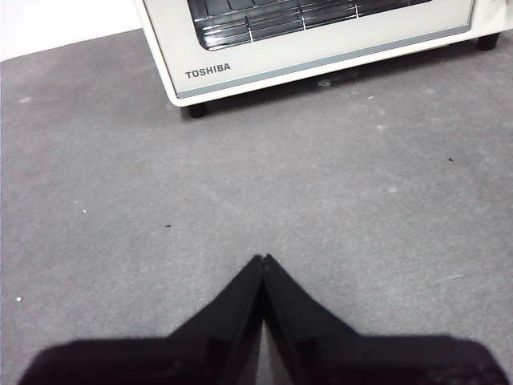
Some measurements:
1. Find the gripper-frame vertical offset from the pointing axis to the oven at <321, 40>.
up 8.5 centimetres
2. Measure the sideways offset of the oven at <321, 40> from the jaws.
right 5.4 centimetres
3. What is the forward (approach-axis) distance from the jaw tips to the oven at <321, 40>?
approximately 26.9 centimetres
